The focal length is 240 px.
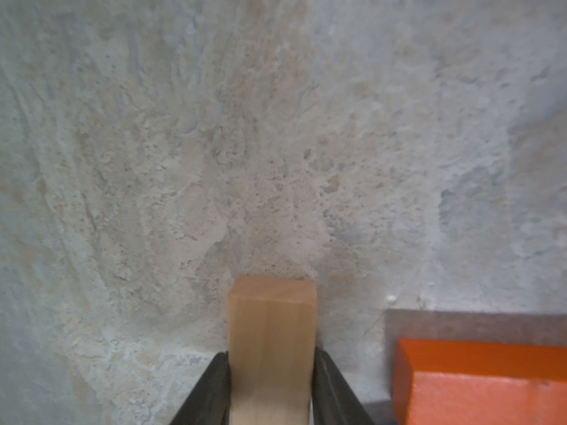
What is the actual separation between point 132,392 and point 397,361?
115mm

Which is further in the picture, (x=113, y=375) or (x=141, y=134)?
(x=113, y=375)

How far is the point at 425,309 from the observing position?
0.275ft

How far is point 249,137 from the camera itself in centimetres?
7.8

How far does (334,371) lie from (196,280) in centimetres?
5.7

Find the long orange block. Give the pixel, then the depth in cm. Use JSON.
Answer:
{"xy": [511, 386], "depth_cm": 7.5}

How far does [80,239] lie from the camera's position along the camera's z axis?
0.091 meters

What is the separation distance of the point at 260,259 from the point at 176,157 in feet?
0.145

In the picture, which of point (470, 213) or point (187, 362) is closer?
point (470, 213)

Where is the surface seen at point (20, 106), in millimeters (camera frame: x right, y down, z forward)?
(-93, -35, 83)

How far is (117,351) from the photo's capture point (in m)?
0.101

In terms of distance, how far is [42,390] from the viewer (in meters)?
0.112

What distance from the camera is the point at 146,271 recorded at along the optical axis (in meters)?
0.092

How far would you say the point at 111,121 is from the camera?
8.1 cm

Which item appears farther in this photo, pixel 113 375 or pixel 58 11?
pixel 113 375

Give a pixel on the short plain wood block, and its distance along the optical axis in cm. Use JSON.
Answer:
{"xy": [271, 321], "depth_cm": 7.5}

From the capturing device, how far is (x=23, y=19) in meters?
0.077

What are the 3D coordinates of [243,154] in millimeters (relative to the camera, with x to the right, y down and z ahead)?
(-14, -18, 79)

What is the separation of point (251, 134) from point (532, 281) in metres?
0.098
